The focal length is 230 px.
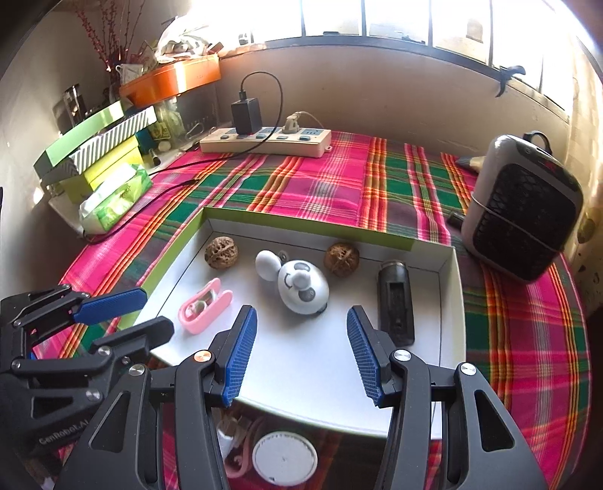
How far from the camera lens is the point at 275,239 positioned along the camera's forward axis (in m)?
0.220

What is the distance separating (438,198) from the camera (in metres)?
0.270

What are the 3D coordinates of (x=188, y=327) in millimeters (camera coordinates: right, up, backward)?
(-85, -57, -156)

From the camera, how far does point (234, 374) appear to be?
3.02 inches

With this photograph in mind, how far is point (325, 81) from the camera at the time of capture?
0.414 meters

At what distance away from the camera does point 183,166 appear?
382 mm

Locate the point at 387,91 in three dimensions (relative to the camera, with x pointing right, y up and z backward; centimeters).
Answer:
(18.5, 34.2, -37.8)

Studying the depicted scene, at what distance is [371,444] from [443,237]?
209mm

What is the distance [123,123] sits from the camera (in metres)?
0.298

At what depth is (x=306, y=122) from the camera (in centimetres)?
48.5

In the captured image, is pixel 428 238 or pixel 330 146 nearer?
pixel 428 238

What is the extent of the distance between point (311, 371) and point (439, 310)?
11.4 cm

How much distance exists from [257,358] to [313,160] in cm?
29.5

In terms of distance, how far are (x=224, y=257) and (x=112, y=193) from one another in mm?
266

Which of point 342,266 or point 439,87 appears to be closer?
point 342,266

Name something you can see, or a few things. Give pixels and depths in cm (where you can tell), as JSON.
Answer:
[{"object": "white round lid", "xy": [285, 458]}, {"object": "tissue pack", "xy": [115, 198], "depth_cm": 27.2}, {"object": "power strip", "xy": [292, 147], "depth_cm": 34.9}, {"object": "small heater", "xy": [524, 211]}, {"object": "white panda-faced toy", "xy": [302, 287], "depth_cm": 16.8}, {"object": "pink clip", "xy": [204, 310], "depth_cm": 16.1}]

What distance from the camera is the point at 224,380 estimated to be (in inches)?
2.70

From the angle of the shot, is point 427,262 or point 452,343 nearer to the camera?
point 452,343
